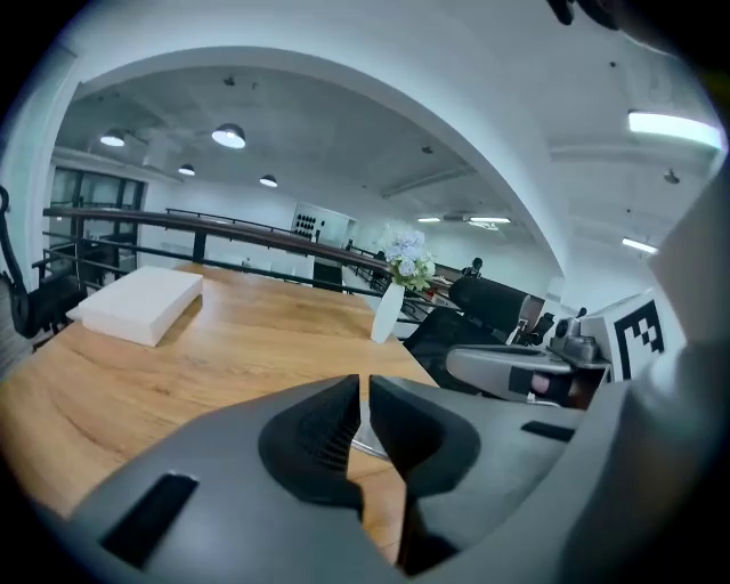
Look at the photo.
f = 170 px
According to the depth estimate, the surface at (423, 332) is 31.6 inches from the camera.
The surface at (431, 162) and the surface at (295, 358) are 171.7 inches apart.
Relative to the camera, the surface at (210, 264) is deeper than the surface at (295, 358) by 15.9 inches.
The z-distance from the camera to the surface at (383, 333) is 22.6 inches.
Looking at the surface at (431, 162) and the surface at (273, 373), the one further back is the surface at (431, 162).
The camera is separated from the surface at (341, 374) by 15.2 inches.
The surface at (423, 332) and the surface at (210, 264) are 48.0 inches apart.
